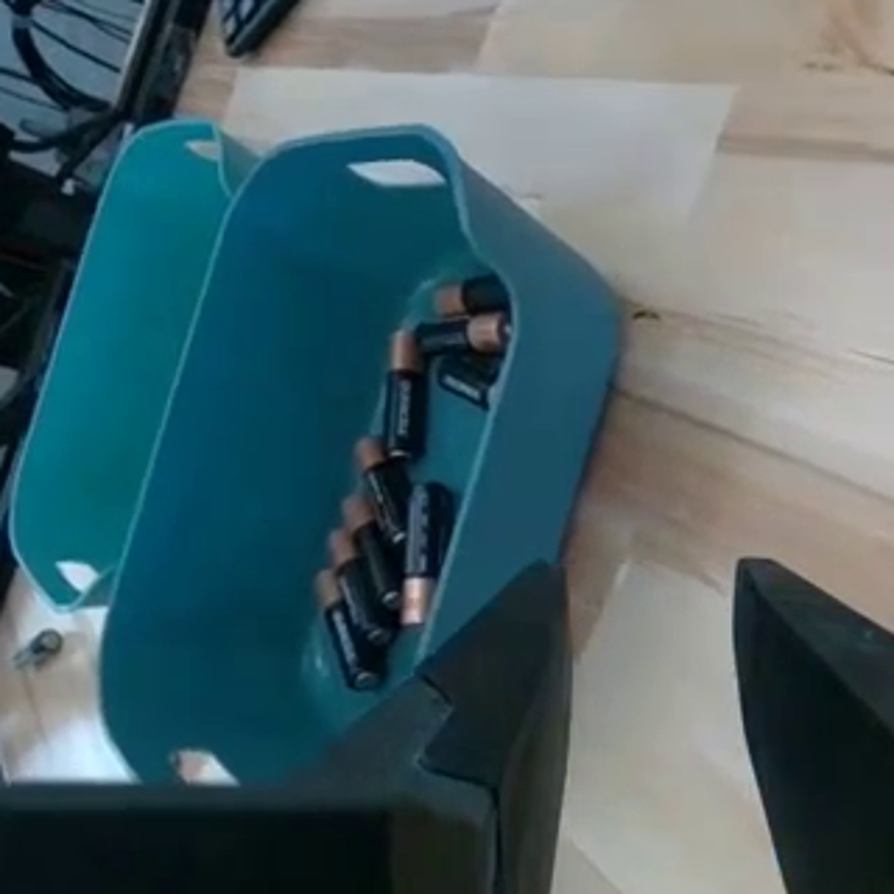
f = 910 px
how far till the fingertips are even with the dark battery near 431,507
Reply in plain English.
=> Counting only the direction the gripper points, the dark battery near 431,507 is ahead of the jaw tips by 18.7 centimeters.
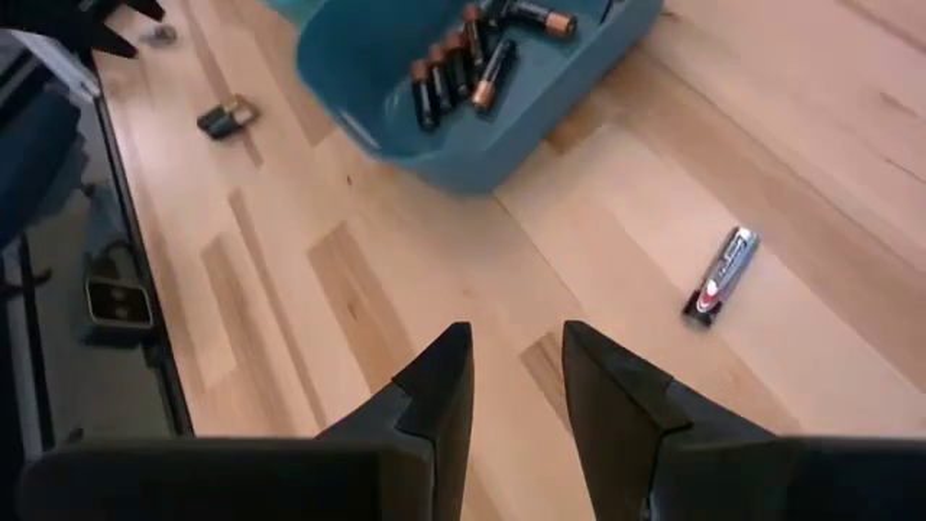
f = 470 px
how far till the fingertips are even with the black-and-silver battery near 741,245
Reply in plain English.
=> Counting only the direction the gripper points, the black-and-silver battery near 741,245 is ahead of the jaw tips by 11.2 centimeters.
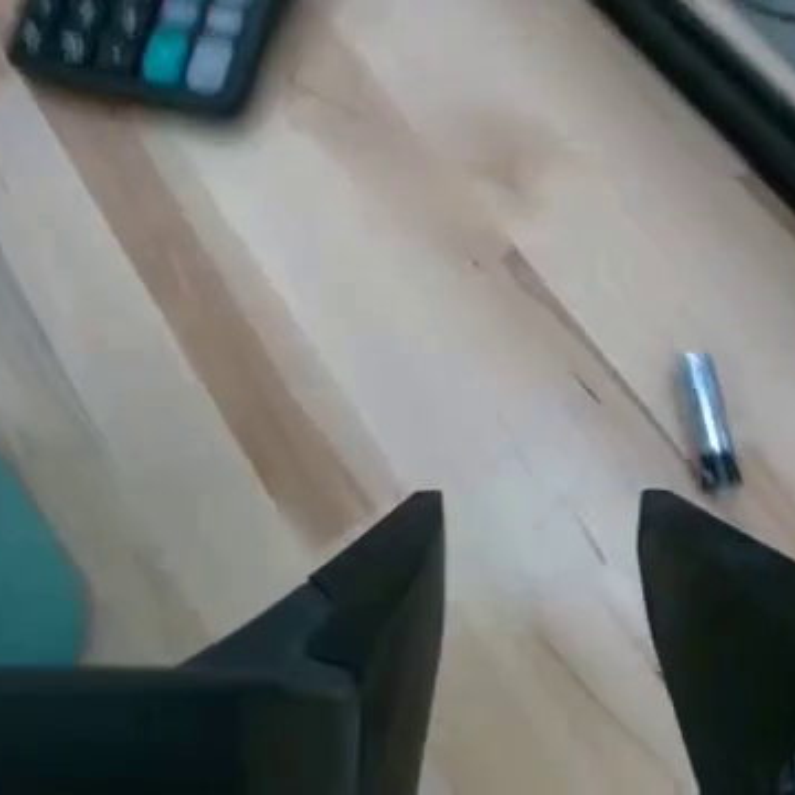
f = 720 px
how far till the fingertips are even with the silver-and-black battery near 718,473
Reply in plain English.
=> Counting only the direction the gripper points, the silver-and-black battery near 718,473 is ahead of the jaw tips by 12.8 centimeters.
